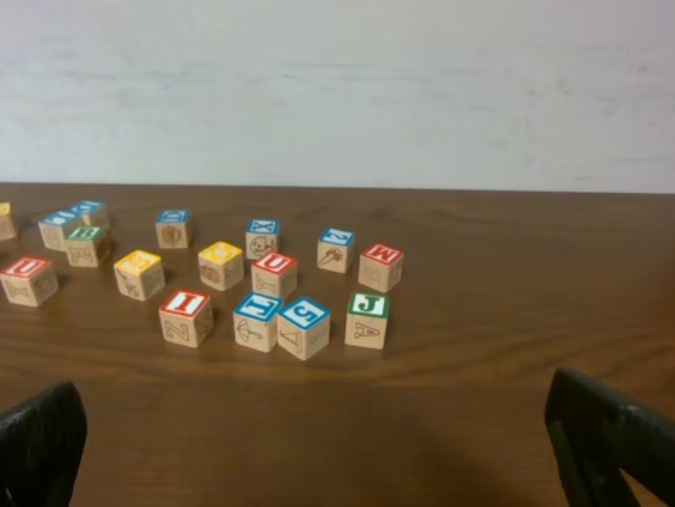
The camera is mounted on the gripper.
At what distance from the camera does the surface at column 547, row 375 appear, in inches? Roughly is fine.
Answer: About 13 in from the camera.
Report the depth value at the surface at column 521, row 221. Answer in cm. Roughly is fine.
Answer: The camera is 56 cm from the surface at column 521, row 221.
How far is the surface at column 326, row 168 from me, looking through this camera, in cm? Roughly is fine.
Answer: Depth: 61 cm.
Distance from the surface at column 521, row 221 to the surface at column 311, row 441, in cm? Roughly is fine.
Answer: 39 cm or so.
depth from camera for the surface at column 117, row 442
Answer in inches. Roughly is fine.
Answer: The surface at column 117, row 442 sits about 11 in away.
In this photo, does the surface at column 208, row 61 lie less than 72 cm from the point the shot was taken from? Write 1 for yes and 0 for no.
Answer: 1
